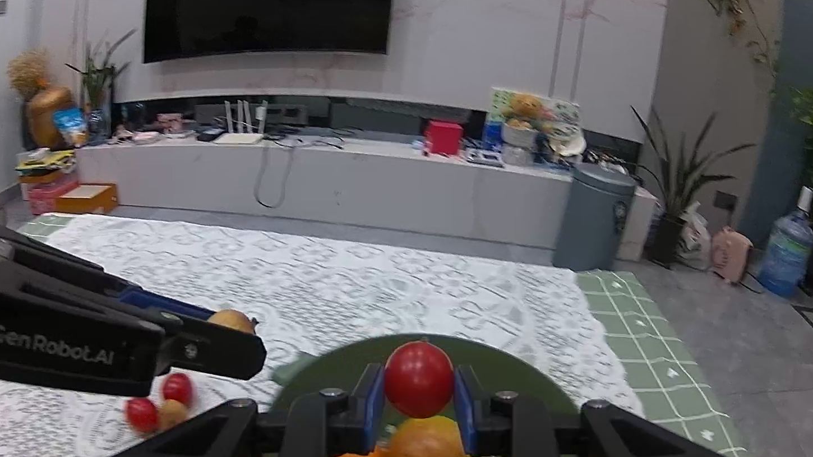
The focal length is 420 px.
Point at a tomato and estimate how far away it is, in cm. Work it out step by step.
Pixel: (419, 374)
Edge pixels: (419, 341), (419, 418)
Span in the image = 418 − 341 = 77 px
Real span ≈ 2.8 cm
Distance = focal length × real span / span in the image = 420 × 2.8 / 77 = 15.3 cm
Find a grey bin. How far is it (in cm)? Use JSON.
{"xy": [593, 223], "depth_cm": 138.9}
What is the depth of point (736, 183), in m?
1.733
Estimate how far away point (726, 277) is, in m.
1.640
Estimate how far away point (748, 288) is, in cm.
161.1
